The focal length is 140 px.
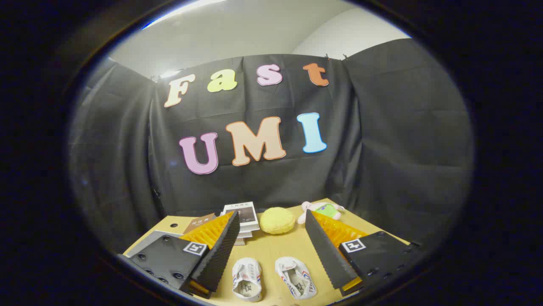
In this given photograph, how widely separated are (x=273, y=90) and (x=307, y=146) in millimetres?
541

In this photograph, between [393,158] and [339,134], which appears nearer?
[393,158]

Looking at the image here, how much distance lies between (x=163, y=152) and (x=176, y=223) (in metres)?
0.628

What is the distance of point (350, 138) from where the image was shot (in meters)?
0.990

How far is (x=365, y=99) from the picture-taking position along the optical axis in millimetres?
877

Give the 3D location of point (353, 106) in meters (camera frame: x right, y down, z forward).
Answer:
(0.671, -0.505, 0.981)

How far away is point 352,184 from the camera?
3.196ft

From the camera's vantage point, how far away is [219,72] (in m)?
0.866

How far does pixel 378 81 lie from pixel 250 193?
1411mm

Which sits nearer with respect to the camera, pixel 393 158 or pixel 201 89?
pixel 393 158

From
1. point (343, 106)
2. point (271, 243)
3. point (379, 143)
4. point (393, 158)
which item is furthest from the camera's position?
point (343, 106)

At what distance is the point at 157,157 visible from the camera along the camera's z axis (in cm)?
82.9

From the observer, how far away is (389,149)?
0.748 metres

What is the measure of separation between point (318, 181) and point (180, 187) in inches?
41.45

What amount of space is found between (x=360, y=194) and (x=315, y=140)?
66.6 cm

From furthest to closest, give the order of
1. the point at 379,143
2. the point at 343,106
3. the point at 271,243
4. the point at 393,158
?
the point at 343,106
the point at 379,143
the point at 393,158
the point at 271,243

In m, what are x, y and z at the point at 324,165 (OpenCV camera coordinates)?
(0.363, 0.056, 0.976)

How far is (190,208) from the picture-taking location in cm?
89.1

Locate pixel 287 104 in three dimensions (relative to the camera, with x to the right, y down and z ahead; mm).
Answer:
(90, -450, 950)

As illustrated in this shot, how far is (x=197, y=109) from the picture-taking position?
34.53 inches

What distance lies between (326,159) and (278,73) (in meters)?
0.864

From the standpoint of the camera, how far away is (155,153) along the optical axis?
820 millimetres

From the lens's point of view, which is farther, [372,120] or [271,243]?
[372,120]
